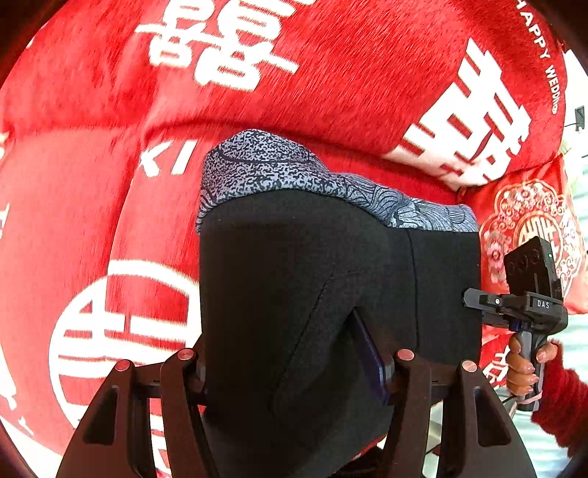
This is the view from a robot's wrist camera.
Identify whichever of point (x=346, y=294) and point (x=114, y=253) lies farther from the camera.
point (x=114, y=253)

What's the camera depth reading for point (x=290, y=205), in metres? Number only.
0.104

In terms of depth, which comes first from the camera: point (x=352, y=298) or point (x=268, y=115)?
point (x=352, y=298)

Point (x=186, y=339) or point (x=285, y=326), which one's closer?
point (x=285, y=326)

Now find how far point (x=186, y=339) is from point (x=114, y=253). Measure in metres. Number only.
0.129

